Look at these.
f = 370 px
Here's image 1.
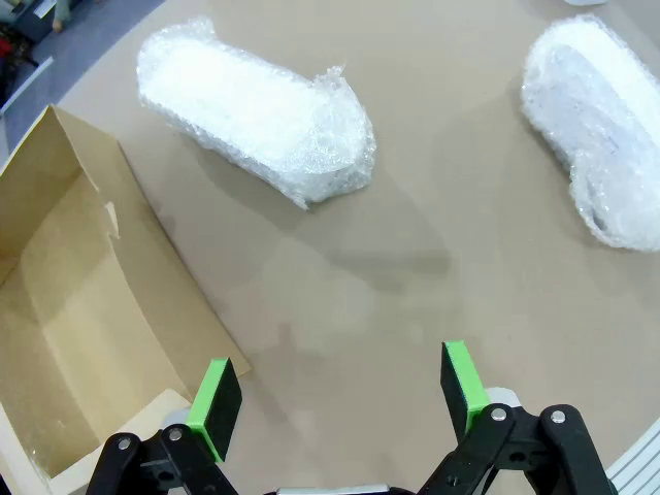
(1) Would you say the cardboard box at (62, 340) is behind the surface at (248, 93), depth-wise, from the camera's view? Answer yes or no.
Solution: Yes.
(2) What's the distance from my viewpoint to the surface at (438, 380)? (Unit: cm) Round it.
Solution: 23 centimetres.
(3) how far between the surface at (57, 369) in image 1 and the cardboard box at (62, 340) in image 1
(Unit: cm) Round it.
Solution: 3 centimetres.
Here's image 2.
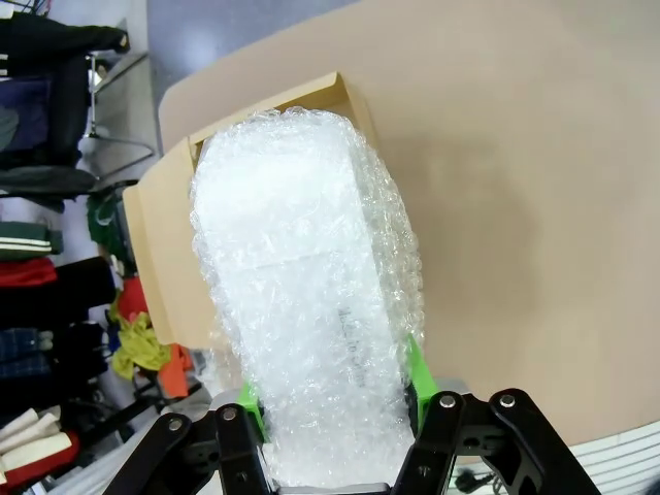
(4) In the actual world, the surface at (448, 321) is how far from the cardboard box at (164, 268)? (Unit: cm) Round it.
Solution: 36 centimetres.
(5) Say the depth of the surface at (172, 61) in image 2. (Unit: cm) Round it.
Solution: 154 centimetres.
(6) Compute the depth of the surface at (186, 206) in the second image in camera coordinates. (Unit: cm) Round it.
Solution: 40 centimetres.
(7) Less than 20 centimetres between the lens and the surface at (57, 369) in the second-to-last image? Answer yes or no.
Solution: No.
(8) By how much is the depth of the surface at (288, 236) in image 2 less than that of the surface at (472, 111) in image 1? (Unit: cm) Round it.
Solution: 15 centimetres.
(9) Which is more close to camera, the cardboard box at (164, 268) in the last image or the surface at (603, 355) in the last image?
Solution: The surface at (603, 355) in the last image.
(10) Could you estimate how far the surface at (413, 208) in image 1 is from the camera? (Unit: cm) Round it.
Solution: 25 centimetres.
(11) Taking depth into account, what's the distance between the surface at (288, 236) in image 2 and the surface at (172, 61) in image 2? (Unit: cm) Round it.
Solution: 188 centimetres.
